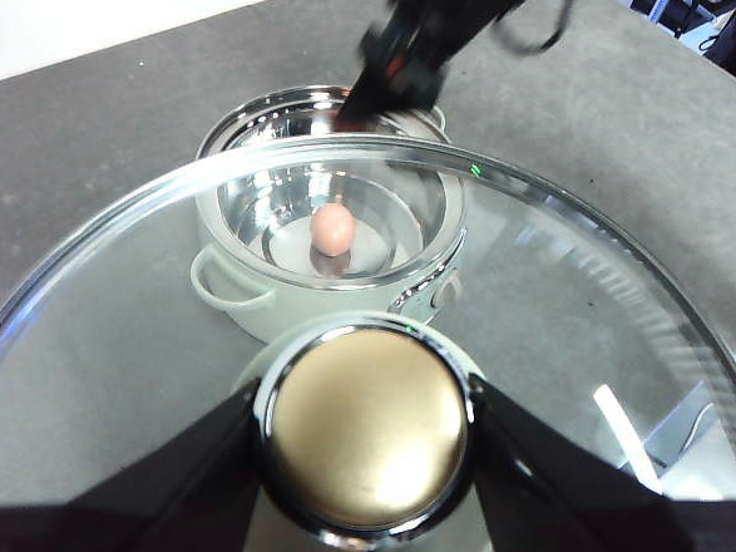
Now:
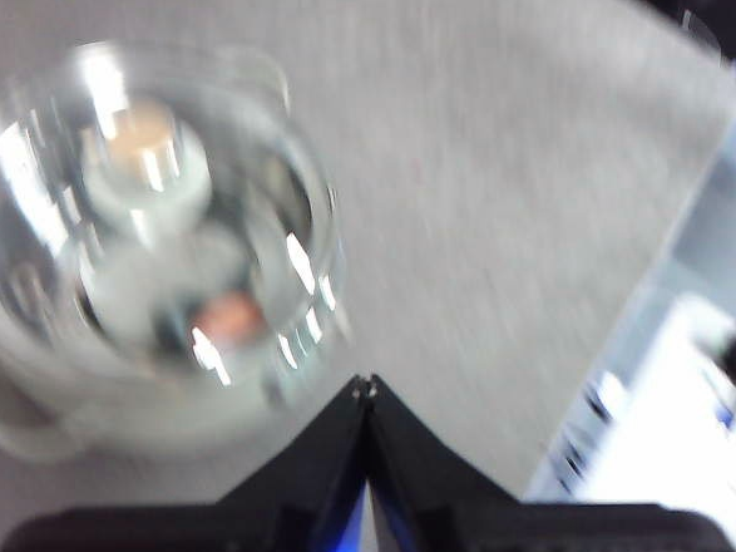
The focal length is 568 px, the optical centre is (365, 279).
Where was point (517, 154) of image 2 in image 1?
[638, 210]
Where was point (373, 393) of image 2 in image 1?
on the gripper
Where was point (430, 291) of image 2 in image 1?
[537, 306]
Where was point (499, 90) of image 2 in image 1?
[629, 156]
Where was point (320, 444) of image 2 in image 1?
on the gripper
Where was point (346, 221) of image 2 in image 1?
[472, 238]
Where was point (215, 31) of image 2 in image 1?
hidden
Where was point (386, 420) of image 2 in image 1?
on the gripper
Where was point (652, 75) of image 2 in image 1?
out of view
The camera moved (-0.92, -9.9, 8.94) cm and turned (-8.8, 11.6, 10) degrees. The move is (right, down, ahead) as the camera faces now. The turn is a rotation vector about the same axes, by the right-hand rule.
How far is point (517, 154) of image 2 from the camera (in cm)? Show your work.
Same point in image 1: (638, 210)
Lens distortion: small
Without the rotation = (638, 210) rotated by (8.8, -11.6, -10) degrees = (492, 92)
Parallax in y = 92 - 154 = -62 px
Pixels from centre = 92 - 279 = -187 px
Depth = (focal length * move down - pixels from centre * move ahead) / parallax = (568 * (-9.9) - (-187) * 8.94) / (-62) = (-5623.2 - (-1671.78)) / (-62) = -3951.42 / (-62) = 63.7 cm
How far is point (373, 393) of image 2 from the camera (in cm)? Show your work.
Same point in image 1: it moves with the camera, so can't triangulate
Depth ≈ 12.0 cm
